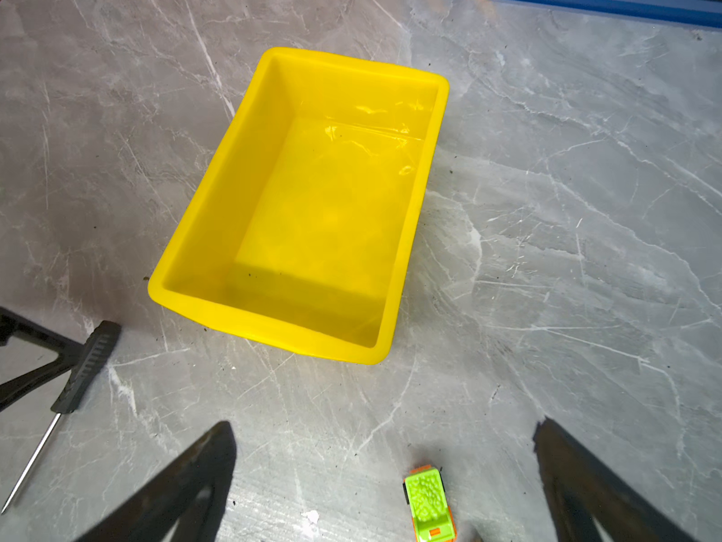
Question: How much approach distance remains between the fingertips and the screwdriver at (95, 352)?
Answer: Still 14.2 cm.

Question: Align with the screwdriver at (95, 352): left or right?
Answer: Pretty sure it's left.

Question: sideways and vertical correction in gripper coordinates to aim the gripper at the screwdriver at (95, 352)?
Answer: Move 25.8 cm to the left and 9.4 cm down.

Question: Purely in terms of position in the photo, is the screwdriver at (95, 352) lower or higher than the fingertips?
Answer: The screwdriver at (95, 352) is higher in the photo.

